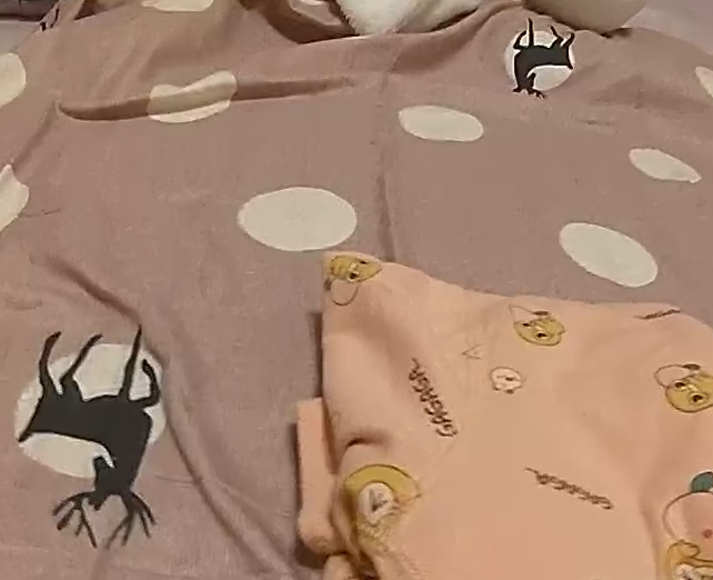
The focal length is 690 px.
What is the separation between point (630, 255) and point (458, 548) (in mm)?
292

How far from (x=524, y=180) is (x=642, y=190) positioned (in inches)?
4.03

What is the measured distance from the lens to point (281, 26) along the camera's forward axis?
1.955 feet

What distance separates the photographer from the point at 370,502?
16.8cm

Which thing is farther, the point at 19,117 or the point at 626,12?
the point at 626,12

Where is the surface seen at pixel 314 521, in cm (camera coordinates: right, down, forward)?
(-1.3, 6.6, 18.9)

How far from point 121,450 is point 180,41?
379 mm

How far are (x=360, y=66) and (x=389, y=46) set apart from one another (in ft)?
0.12

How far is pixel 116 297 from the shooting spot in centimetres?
28.4

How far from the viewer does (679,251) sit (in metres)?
0.41

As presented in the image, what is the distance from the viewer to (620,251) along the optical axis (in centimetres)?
39.9

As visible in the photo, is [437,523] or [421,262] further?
[421,262]

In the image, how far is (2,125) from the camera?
16.41 inches

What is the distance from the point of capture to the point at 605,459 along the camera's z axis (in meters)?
0.21

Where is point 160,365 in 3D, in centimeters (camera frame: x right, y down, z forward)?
(-7.7, 2.6, 25.9)

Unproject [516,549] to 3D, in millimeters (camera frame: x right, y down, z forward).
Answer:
(41, 68, 167)

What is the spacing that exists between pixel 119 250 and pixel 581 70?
453 millimetres

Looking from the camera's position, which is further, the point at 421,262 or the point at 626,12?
the point at 626,12

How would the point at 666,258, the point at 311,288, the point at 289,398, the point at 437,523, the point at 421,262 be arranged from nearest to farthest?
the point at 437,523
the point at 289,398
the point at 311,288
the point at 421,262
the point at 666,258

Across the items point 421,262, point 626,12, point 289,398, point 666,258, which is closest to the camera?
point 289,398

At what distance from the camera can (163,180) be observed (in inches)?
15.12

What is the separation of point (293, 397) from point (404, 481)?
0.09m

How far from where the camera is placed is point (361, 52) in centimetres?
54.5
